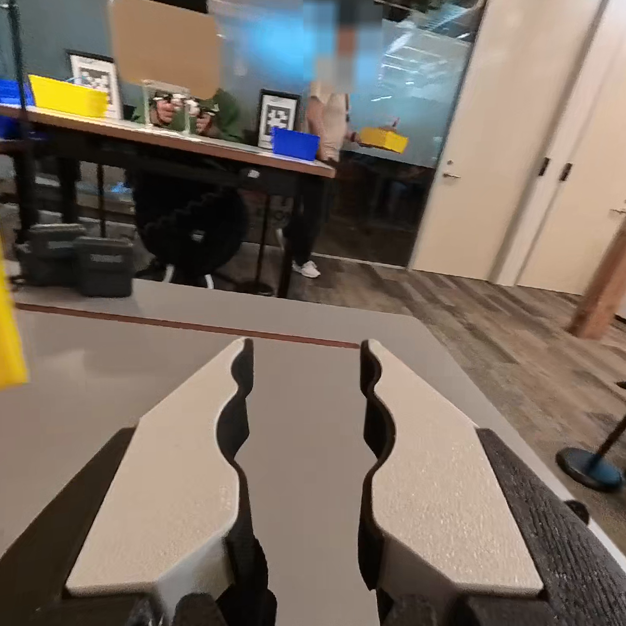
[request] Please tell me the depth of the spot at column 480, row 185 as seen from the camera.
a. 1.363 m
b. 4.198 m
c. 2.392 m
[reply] b
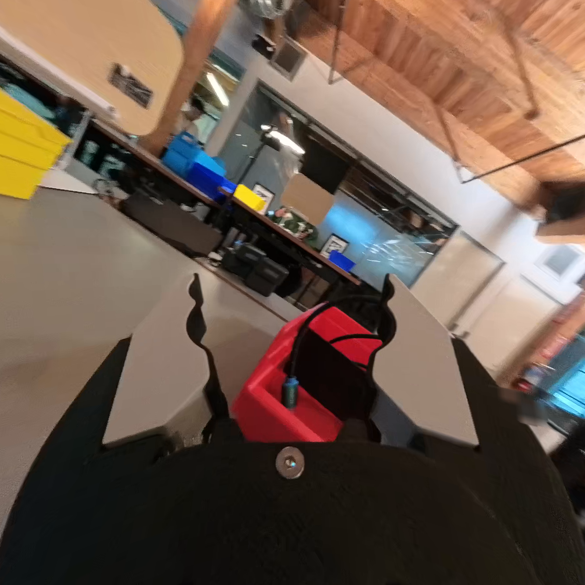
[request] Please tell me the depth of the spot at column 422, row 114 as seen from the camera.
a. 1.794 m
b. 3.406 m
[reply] b
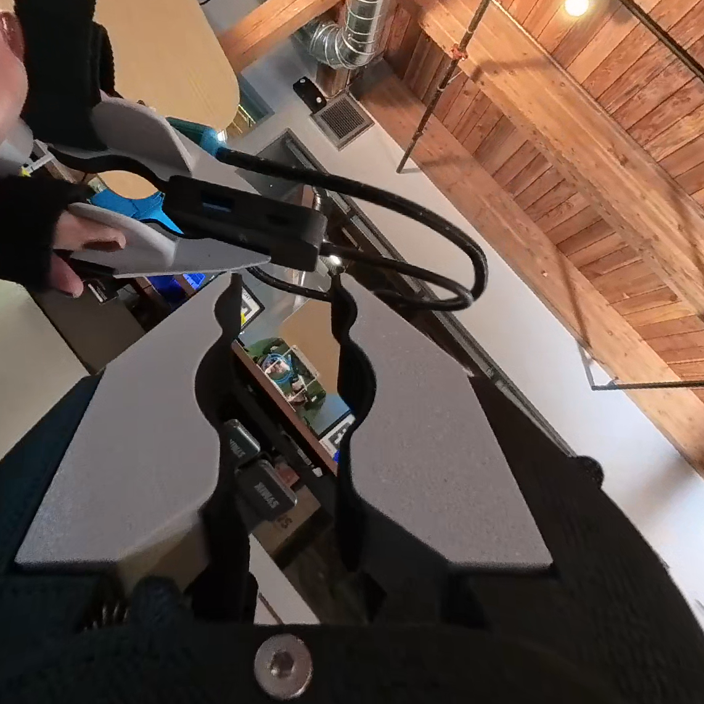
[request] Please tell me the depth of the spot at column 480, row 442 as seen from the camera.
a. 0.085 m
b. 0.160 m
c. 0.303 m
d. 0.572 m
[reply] a
